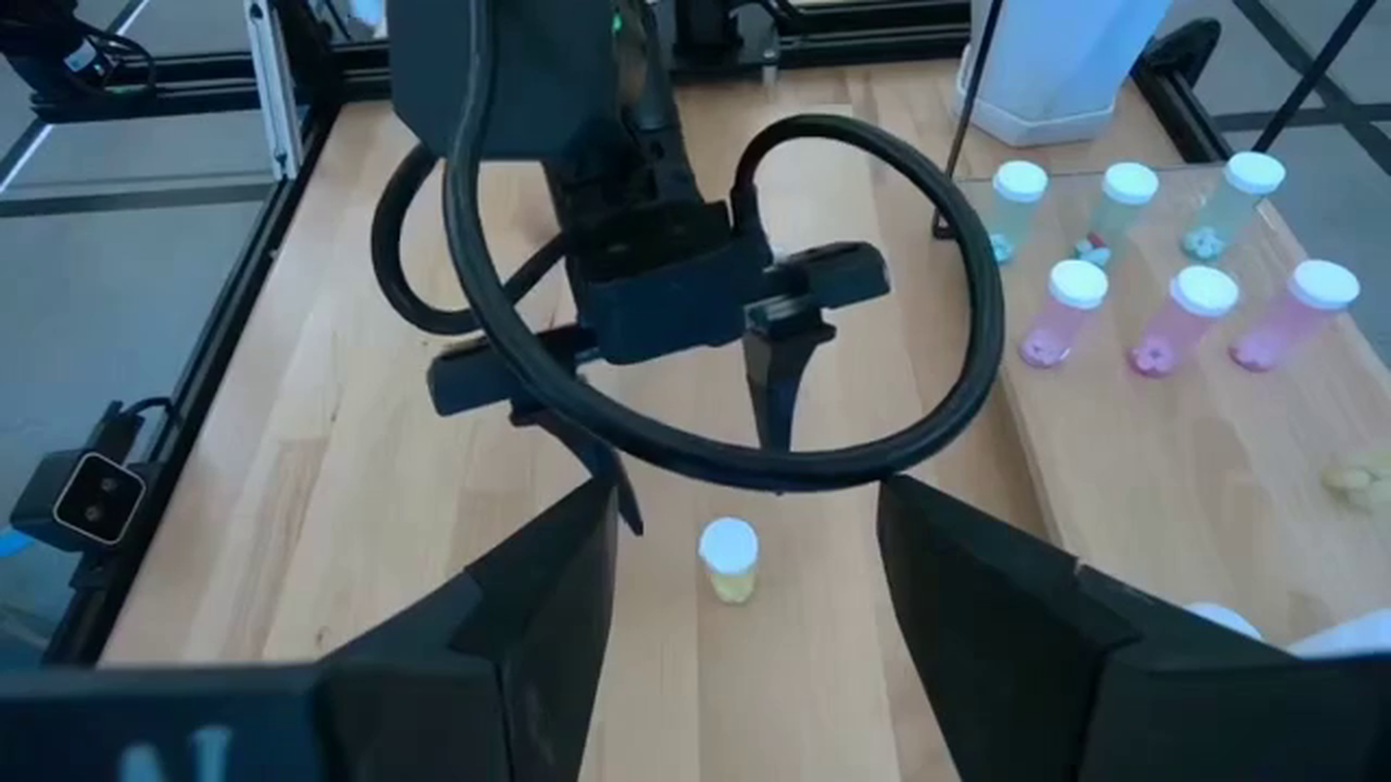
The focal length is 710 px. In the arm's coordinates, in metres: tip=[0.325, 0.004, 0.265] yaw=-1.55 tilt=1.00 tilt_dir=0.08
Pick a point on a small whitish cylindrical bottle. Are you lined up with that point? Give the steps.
Small whitish cylindrical bottle: pixel (1252, 174)
Going straight down, the gripper lands at: (769, 767)
Gap right in the image ≈ 0.280 m
Gap up in the image ≈ 0.263 m
Image right, in the arm's axes = (cos(yaw), sin(yaw)) = (cos(-1.55), sin(-1.55)) = (0.021, -1.000)
Image up, in the arm's axes = (-sin(yaw), cos(yaw)) = (1.000, 0.021)
Move = gap right × image right + gap up × image up = 0.280 × (0.021, -1.000) + 0.263 × (1.000, 0.021) = (0.269, -0.274) m
New position = tip + move = (0.325, 0.004) + (0.269, -0.274) = (0.594, -0.270) m
Distance to move = √(0.269² + (-0.274)²) = 0.384 m
Lined up (within 0.02 m)? 0.384 ≥ 0.02, so no
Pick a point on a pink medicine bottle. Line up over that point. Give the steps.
Pink medicine bottle: pixel (1320, 292)
Going straight down, the gripper lands at: (769, 767)
Gap right in the image ≈ 0.273 m
Gap up in the image ≈ 0.179 m
Image right, in the arm's axes = (cos(yaw), sin(yaw)) = (cos(-1.55), sin(-1.55)) = (0.021, -1.000)
Image up, in the arm's axes = (-sin(yaw), cos(yaw)) = (1.000, 0.021)
Move = gap right × image right + gap up × image up = 0.273 × (0.021, -1.000) + 0.179 × (1.000, 0.021) = (0.185, -0.269) m
New position = tip + move = (0.325, 0.004) + (0.185, -0.269) = (0.510, -0.265) m
Distance to move = √(0.185² + (-0.269)²) = 0.326 m
Already lined up (within 0.02 m)? 0.326 ≥ 0.02, so no
